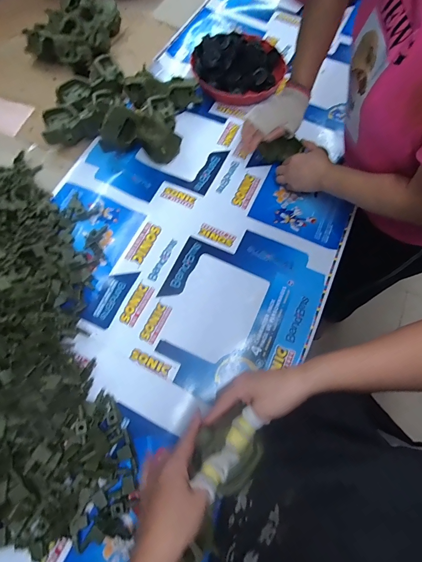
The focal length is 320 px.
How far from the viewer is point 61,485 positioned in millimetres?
471

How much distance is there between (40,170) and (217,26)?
0.64 m

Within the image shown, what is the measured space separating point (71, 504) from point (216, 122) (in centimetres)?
82.1

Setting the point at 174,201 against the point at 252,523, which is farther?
the point at 174,201

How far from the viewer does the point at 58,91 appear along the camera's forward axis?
702 millimetres

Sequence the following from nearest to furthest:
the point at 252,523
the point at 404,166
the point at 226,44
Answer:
1. the point at 252,523
2. the point at 404,166
3. the point at 226,44

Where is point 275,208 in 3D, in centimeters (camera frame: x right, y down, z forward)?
(14.2, -16.1, 69.8)

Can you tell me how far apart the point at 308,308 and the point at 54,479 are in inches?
19.88

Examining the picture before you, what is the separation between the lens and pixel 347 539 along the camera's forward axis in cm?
19.5

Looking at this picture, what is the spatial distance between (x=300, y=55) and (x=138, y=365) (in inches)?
26.41

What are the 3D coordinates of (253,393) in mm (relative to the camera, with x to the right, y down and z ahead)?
(47, 125, 349)

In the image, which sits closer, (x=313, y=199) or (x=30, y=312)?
(x=30, y=312)

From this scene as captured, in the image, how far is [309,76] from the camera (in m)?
0.62

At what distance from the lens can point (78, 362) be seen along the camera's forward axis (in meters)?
0.56

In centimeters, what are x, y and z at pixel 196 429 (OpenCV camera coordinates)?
(-1.6, 16.8, 35.7)

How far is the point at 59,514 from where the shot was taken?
1.526ft

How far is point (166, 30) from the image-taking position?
880mm

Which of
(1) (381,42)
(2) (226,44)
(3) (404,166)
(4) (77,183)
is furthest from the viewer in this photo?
(2) (226,44)

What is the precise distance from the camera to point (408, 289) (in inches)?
58.38

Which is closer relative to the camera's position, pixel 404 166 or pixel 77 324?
pixel 404 166

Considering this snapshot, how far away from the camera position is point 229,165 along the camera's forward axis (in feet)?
2.41

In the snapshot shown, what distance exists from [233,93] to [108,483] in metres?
0.88

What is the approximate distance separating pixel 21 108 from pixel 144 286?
55.2cm
